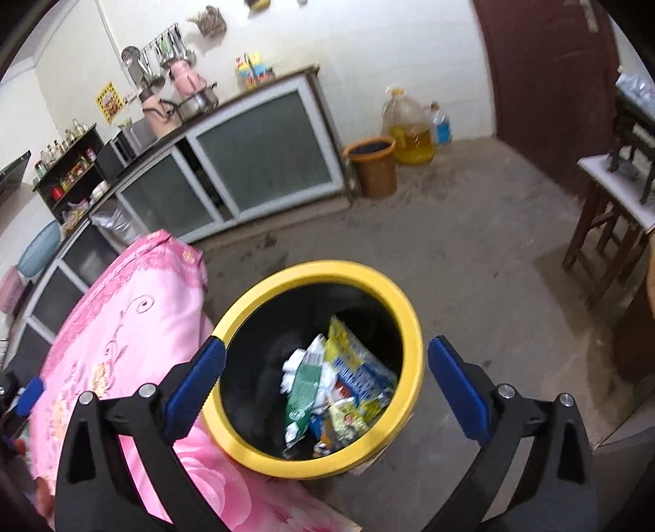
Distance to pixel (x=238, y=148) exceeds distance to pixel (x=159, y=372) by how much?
approx. 0.788 m
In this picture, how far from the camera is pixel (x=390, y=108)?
approx. 1.257 m
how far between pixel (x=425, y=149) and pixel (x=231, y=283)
approx. 1.355 m
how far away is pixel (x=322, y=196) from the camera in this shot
approx. 1.216 m
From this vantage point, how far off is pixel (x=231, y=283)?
approx. 1.195 m
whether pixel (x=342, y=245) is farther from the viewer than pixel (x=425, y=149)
no
